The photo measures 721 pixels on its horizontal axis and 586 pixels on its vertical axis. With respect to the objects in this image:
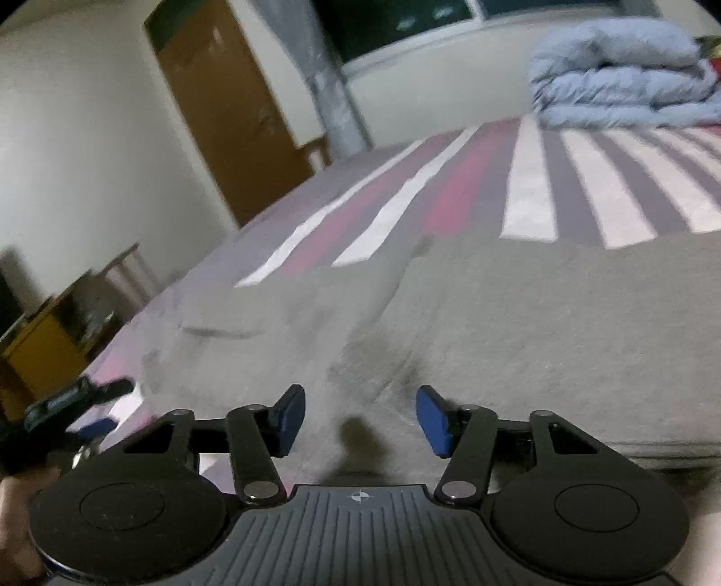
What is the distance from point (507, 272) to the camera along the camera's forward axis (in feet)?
0.710

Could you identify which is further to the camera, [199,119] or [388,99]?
[199,119]

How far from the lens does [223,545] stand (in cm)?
4.1

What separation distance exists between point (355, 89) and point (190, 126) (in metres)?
1.300

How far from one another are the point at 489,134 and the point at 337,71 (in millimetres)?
1147

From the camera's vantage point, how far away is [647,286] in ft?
0.517

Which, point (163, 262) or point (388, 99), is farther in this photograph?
point (163, 262)

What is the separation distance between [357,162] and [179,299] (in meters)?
0.762

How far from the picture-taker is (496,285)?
21.0 cm

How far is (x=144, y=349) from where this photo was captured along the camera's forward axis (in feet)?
1.379

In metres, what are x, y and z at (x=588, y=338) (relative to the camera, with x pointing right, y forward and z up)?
(0.126, 0.154, -0.014)

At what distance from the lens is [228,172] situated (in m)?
2.075

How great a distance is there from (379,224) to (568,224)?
0.242 m

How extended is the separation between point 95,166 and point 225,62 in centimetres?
106.0

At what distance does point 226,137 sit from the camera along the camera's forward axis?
1.899 meters

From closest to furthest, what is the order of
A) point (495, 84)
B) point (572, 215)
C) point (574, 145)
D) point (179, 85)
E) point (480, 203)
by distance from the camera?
point (572, 215)
point (480, 203)
point (574, 145)
point (495, 84)
point (179, 85)

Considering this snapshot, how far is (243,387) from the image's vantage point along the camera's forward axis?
0.240 metres

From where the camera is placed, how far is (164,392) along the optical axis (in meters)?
0.283

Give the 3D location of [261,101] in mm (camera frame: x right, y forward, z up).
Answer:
(-594, 1657, 1271)

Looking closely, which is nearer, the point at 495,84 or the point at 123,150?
the point at 495,84

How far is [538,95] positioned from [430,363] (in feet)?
2.378

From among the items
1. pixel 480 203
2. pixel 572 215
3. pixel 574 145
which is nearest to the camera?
pixel 572 215

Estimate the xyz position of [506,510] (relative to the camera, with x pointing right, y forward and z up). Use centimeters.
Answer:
(2.6, 4.9, -3.5)
